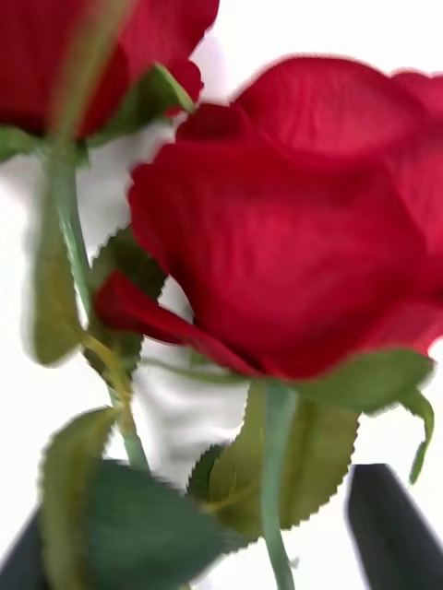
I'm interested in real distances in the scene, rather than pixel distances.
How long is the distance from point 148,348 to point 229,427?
42 mm

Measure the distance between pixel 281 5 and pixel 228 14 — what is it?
1.7 centimetres

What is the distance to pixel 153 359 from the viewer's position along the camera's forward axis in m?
0.130

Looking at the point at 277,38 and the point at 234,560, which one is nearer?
the point at 277,38

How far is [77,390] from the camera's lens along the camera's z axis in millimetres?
134

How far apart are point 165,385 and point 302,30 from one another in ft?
0.425

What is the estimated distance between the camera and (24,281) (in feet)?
0.422

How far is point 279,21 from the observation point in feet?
0.383

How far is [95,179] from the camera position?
124mm

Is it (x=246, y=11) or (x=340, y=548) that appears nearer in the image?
(x=246, y=11)

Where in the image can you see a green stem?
(274, 479)

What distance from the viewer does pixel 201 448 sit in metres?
0.136

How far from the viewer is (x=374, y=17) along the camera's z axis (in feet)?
0.382

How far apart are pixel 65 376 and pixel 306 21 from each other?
147mm

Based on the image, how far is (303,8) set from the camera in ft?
0.381

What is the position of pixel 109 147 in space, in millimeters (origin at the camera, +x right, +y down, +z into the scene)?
(-36, -50, 121)

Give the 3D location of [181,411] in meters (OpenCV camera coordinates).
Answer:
(-0.013, 0.043, 0.134)
